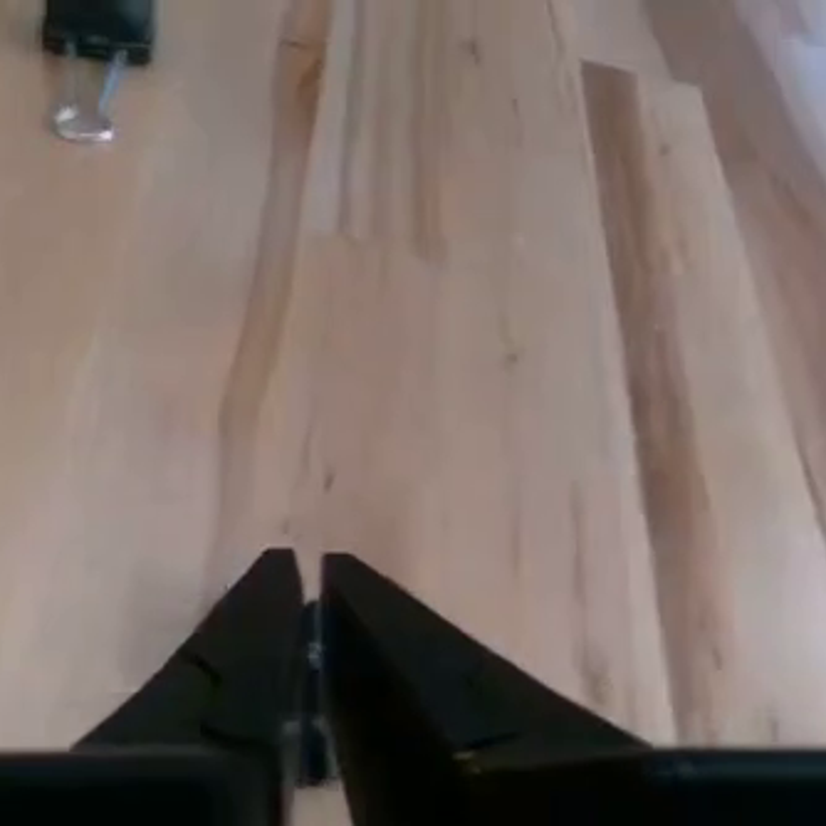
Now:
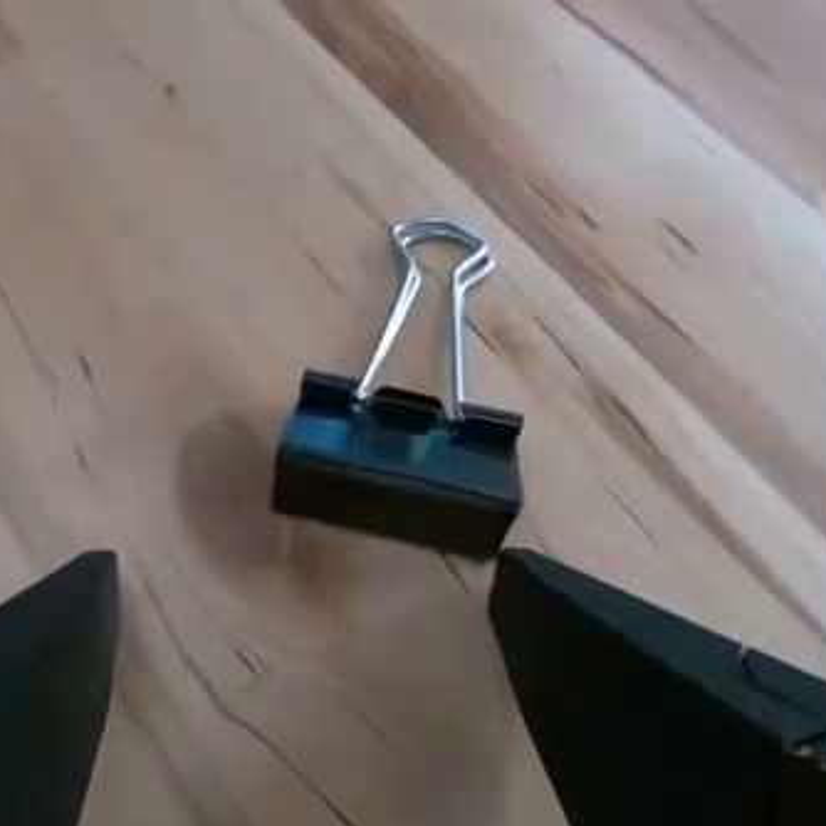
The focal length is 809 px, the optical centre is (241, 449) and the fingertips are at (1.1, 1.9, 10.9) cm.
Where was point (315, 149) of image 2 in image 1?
[573, 471]
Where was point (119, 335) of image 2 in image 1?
[363, 477]
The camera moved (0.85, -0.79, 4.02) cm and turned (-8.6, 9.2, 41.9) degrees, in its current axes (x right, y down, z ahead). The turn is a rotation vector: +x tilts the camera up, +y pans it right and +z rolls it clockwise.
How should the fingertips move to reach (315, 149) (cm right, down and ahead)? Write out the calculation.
Same point in image 1: (573, 471)
Lens distortion: small
With the camera's turn undone = (573, 471) rotated by (8.6, -9.2, -41.9) degrees = (337, 182)
Shift in y = 182 − 149 = 33 px
Pixels from centre = 182 − 449 = -267 px
Depth = (focal length × move down − pixels from centre × move ahead) ÷ shift = (809 × (-0.79) − (-267) × 4.02) ÷ 33 = (-639.11 − (-1073.34)) ÷ 33 = 434.23 ÷ 33 = 13.2 cm
Right of the camera = (x − centre x) × depth ÷ focal length = (315 − 241) × 13.2 ÷ 809 = 1.2 cm
Down from the camera = (y − centre y) × depth ÷ focal length = (149 − 449) × 13.2 ÷ 809 = -4.9 cm
From the fingertips = (right, down, depth) − fingertips = (1.2, -4.9, 13.2) − (1.1, 1.9, 10.9) = (0.1, -6.8, 2.3) cm
Between the fingers? no
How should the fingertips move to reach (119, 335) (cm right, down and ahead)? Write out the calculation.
Same point in image 1: (363, 477)
Lens distortion: small
With the camera's turn undone = (363, 477) rotated by (8.6, -9.2, -41.9) degrees = (189, 322)
Shift in x = 189 − 119 = 70 px
Pixels from centre = 189 − 241 = -52 px
Depth = (focal length × move right − pixels from centre × move ahead) ÷ shift = (809 × 0.85 − (-52) × 4.02) ÷ 70 = (687.65 − (-209.04)) ÷ 70 = 896.69 ÷ 70 = 12.8 cm
Right of the camera = (x − centre x) × depth ÷ focal length = (119 − 241) × 12.8 ÷ 809 = -1.9 cm
Down from the camera = (y − centre y) × depth ÷ focal length = (335 − 449) × 12.8 ÷ 809 = -1.8 cm
From the fingertips = (right, down, depth) − fingertips = (-1.9, -1.8, 12.8) − (1.1, 1.9, 10.9) = (-3.0, -3.7, 1.9) cm
Between the fingers? no
